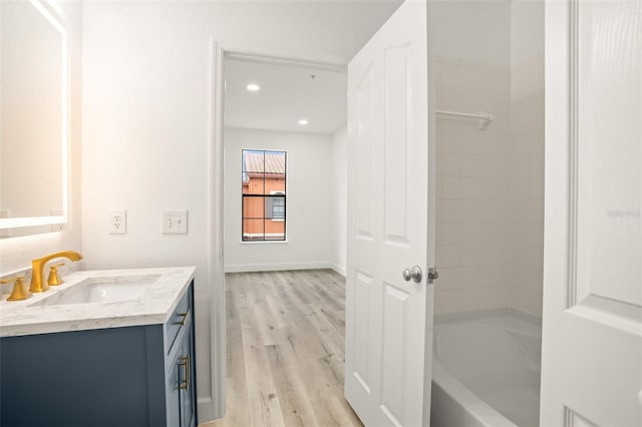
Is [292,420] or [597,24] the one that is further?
[292,420]

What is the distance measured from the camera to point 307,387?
216 centimetres

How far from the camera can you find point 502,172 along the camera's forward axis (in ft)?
7.23

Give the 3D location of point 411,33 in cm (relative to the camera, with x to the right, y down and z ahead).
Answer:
(37, -73, 133)

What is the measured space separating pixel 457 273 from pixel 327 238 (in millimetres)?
4349

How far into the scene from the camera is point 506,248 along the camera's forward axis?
221cm

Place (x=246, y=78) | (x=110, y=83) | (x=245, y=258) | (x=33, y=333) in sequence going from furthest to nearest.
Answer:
1. (x=245, y=258)
2. (x=246, y=78)
3. (x=110, y=83)
4. (x=33, y=333)

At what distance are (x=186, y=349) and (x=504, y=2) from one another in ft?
9.09

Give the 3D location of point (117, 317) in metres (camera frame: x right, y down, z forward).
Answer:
(-0.58, 0.30, 0.94)

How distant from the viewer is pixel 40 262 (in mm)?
1210

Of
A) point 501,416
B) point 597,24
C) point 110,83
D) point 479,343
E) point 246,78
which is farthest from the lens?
point 246,78

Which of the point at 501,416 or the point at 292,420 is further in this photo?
the point at 292,420

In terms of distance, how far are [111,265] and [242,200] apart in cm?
439

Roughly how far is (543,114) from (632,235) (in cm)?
166

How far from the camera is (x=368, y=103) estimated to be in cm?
172

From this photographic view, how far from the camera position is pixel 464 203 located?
2.14 meters

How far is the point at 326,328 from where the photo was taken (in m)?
3.23

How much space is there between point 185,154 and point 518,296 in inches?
88.1

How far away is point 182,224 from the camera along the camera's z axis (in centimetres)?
177

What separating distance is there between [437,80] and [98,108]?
196 cm

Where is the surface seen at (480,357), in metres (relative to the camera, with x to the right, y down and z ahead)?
(0.96, 0.87, 1.97)

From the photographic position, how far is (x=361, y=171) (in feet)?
5.89

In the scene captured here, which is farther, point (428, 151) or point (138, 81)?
point (138, 81)
